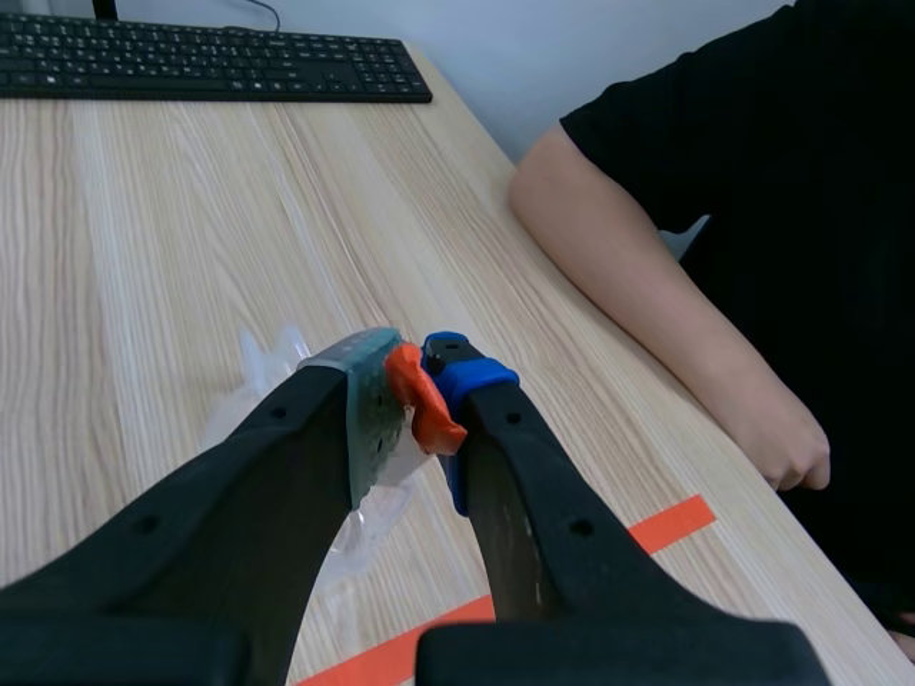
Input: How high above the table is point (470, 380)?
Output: 0.234 m
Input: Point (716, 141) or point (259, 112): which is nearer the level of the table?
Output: Point (259, 112)
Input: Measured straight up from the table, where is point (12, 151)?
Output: 0.000 m
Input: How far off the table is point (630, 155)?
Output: 0.103 m
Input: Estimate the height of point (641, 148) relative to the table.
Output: 0.111 m
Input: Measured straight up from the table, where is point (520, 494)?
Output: 0.249 m
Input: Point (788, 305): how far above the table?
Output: 0.070 m
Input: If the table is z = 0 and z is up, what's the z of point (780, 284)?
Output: 0.078 m
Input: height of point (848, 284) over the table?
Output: 0.113 m
